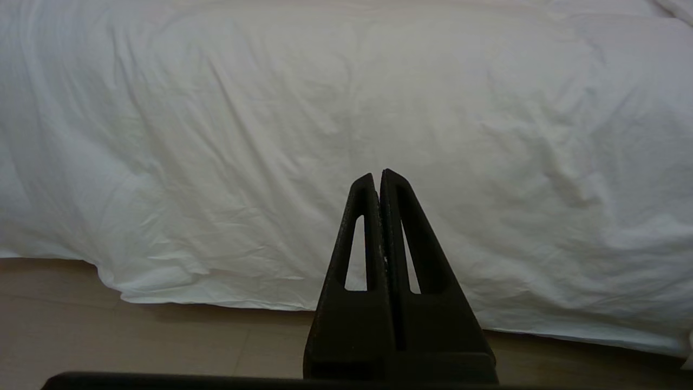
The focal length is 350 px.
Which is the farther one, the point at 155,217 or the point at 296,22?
the point at 155,217

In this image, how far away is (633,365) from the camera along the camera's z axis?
2.299 feet

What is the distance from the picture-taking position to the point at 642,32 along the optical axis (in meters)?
0.442

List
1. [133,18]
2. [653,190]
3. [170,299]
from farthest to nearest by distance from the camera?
[170,299], [133,18], [653,190]

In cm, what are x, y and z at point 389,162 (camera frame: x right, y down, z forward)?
(5.6, -5.0, 46.6)

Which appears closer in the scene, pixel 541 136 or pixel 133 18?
pixel 541 136

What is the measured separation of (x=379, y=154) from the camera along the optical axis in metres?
0.467

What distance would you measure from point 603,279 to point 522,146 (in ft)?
0.736

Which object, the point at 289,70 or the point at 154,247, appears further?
the point at 154,247

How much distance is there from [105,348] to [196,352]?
0.661 feet

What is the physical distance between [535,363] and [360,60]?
2.260ft

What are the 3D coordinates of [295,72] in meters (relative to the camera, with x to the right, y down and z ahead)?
(-0.069, -0.172, 0.470)

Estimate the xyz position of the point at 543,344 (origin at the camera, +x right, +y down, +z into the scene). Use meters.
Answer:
(0.413, 0.304, 0.731)

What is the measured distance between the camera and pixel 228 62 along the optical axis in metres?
0.477

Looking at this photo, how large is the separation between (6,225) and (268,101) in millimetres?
642

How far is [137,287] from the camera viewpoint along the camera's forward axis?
0.583 m

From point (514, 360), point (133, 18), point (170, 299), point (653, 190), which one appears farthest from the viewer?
point (514, 360)

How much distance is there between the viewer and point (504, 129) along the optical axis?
433 millimetres

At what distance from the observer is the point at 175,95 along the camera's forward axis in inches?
18.88

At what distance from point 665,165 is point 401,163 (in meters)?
0.314

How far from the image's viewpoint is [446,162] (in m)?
0.449

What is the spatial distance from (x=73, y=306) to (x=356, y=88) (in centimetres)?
83.3

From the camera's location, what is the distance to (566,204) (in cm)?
45.3
